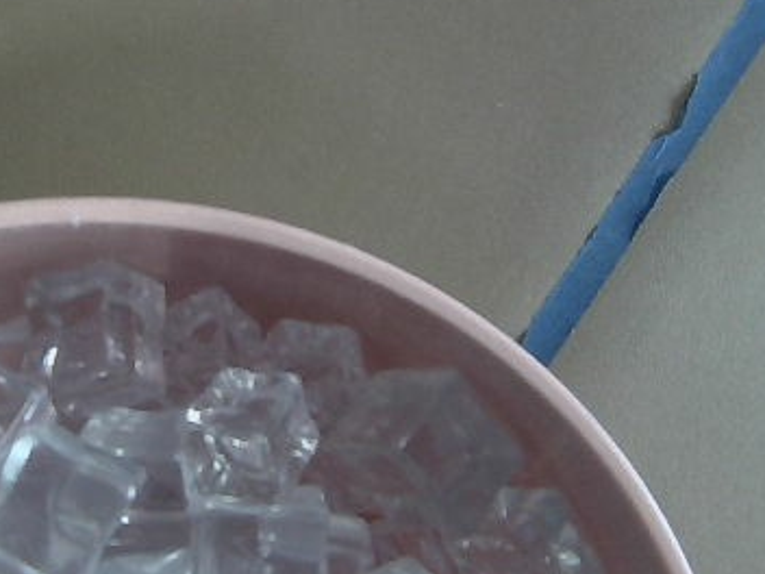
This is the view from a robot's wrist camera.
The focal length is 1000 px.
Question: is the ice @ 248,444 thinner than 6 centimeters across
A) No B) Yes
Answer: B) Yes

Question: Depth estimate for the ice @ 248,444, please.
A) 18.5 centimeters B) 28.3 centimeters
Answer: A) 18.5 centimeters

